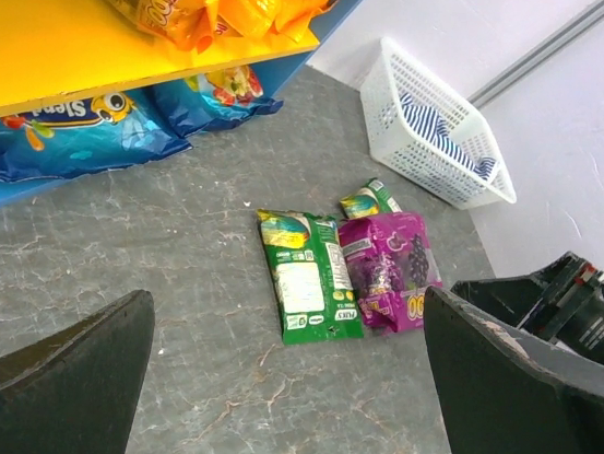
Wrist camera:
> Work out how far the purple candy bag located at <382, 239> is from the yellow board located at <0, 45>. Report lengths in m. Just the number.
0.447
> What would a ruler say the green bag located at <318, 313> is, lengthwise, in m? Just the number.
0.158
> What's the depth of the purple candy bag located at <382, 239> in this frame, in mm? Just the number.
605
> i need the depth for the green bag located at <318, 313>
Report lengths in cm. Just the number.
55.2
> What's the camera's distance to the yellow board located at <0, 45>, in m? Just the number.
0.298
